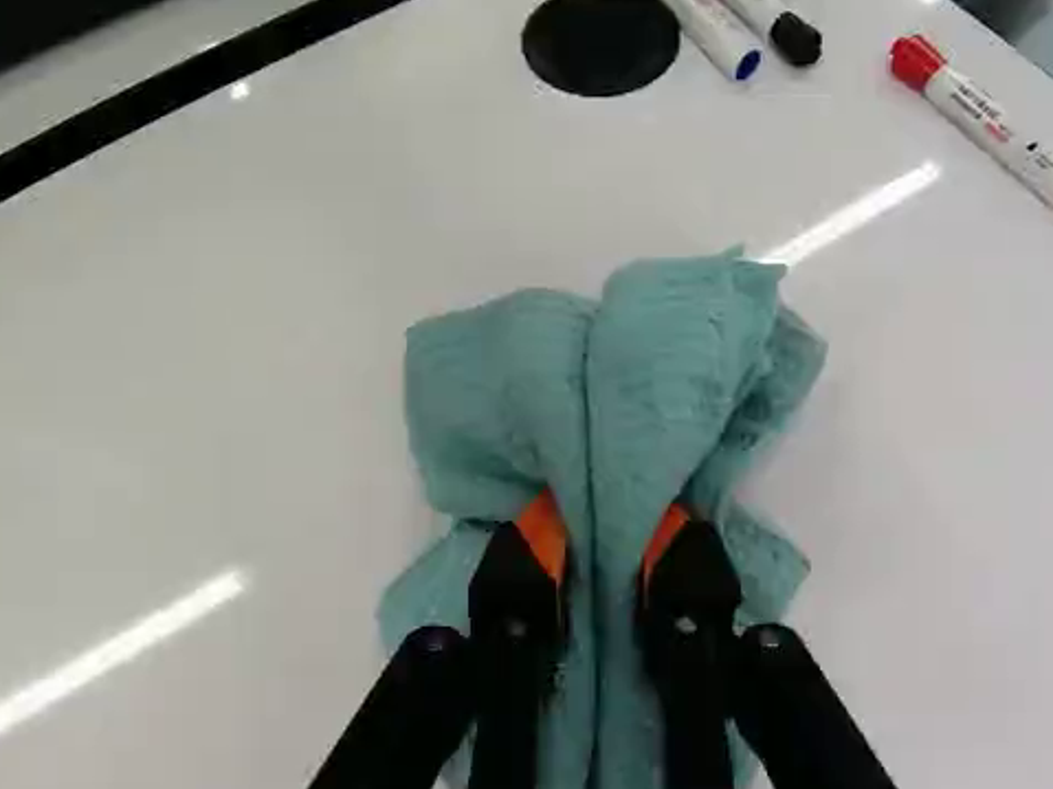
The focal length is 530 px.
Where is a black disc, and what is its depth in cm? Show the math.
Position in the image: (599, 40)
Edge pixels: (522, 40), (678, 40)
Apparent size = 678 - 522 = 156 px
Physical size ≈ 8.9 cm
Distance = focal length × physical size / apparent size = 530 × 8.9 / 156 = 30.2 cm
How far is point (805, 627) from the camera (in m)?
0.199
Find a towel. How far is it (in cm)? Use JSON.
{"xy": [629, 403], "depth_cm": 13.1}
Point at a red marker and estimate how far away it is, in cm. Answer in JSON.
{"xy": [917, 62], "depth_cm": 27.5}
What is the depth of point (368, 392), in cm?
23.3
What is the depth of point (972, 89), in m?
0.265
